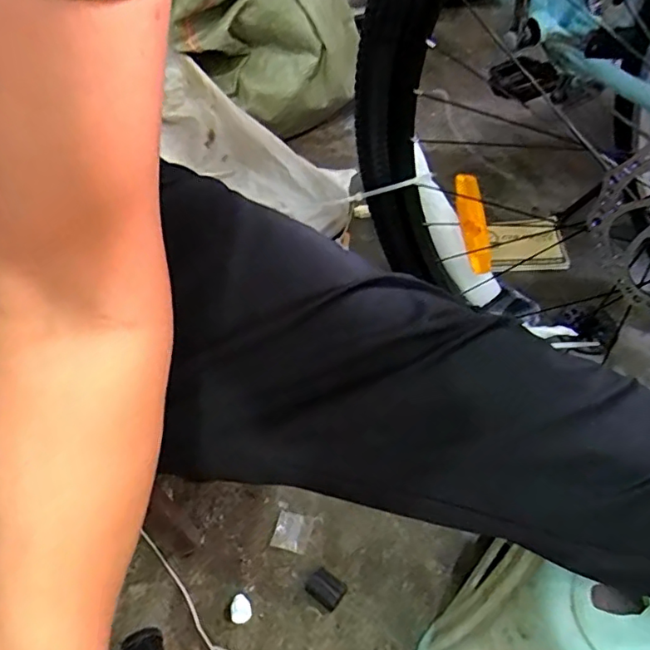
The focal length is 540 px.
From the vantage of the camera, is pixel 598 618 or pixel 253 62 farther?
pixel 253 62

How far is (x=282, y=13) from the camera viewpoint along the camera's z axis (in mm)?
857

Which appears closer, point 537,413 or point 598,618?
point 537,413

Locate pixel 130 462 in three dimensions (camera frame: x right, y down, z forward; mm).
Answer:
(-89, 63, 248)

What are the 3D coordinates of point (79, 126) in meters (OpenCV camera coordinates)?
(-0.083, -0.067, 0.184)

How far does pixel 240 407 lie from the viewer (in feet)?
1.02

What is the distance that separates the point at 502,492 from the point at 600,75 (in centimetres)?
57.1

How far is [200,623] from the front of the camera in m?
0.54

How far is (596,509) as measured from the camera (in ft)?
0.94

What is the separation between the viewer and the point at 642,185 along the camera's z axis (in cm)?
39.8

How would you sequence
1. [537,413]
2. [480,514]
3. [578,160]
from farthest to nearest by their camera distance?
[578,160], [480,514], [537,413]

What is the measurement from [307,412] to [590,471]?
0.15m

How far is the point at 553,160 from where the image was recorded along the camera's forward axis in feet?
3.06

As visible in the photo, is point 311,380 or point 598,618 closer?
point 311,380

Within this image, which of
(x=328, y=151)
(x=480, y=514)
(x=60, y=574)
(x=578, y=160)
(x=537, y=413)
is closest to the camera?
(x=60, y=574)

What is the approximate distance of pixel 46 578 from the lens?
23.3cm

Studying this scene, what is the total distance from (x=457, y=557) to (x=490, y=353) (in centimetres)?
35.9

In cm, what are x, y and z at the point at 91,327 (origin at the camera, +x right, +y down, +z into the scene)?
(-10.0, 0.1, 23.2)

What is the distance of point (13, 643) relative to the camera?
0.775 ft

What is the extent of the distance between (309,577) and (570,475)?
35.0 centimetres

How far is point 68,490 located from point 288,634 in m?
0.38

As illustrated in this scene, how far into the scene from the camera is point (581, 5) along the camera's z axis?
63.0cm

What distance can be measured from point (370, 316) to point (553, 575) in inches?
8.33
